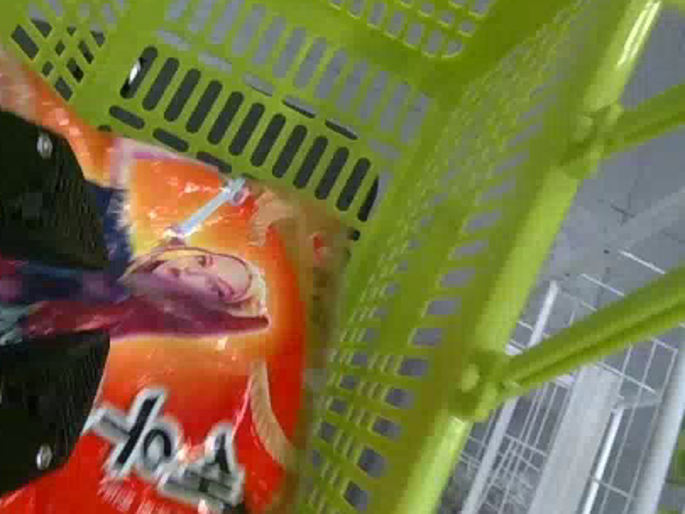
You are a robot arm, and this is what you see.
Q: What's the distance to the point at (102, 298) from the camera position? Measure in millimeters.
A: Approx. 227 millimetres
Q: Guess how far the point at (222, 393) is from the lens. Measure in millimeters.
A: Approx. 230 millimetres
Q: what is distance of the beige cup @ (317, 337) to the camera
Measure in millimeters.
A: No beige cup in view, so I can't say.
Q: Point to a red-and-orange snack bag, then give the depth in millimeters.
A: (183, 377), 225 millimetres
